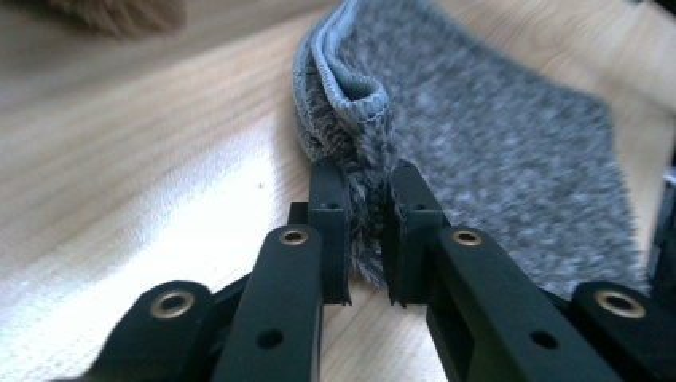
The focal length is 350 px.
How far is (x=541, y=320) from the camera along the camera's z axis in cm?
5.3

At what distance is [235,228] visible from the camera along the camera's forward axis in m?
0.106

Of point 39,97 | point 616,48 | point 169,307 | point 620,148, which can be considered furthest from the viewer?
point 616,48

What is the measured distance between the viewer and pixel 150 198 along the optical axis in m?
0.102

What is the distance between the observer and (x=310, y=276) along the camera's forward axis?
0.066 meters

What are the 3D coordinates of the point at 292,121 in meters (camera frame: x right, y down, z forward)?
(-0.017, -0.026, 0.127)

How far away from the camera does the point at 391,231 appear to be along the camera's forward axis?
0.294 ft

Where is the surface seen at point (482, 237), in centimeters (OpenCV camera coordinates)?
(3.1, 1.0, 7.5)

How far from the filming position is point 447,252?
0.233 feet

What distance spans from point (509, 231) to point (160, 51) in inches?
5.62

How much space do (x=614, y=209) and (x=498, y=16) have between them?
0.472 ft

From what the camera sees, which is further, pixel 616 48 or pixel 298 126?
pixel 616 48

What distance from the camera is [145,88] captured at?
12.0cm

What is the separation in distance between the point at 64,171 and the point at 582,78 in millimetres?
272

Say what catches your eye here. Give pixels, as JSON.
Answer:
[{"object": "grey cloth", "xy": [480, 152]}]

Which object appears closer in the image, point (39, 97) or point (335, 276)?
point (335, 276)

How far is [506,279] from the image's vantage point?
62 mm

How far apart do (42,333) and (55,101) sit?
7.0 centimetres
